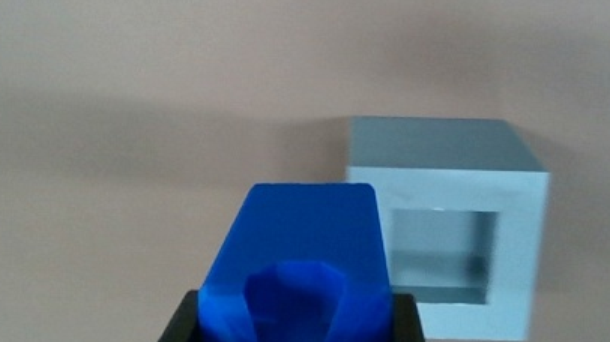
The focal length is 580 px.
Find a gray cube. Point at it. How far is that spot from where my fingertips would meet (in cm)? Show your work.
Where the fingertips would meet: pixel (308, 310), depth ≈ 15.5 cm
Gray cube: pixel (460, 185), depth ≈ 25.9 cm
Ahead = object depth − fingertip depth = 25.9 − 15.5 = 10.4 cm
Right of the fingertips ≈ 6.1 cm
Down from the fingertips ≈ -2.0 cm
Total distance = √(ahead² + right² + down²) = √(10.4² + 6.1² + (-2.0)²) = 12.2 cm
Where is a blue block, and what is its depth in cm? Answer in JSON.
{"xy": [296, 291], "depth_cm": 15.3}
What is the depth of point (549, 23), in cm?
31.8
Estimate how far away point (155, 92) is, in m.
0.33
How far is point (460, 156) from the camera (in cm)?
27.4
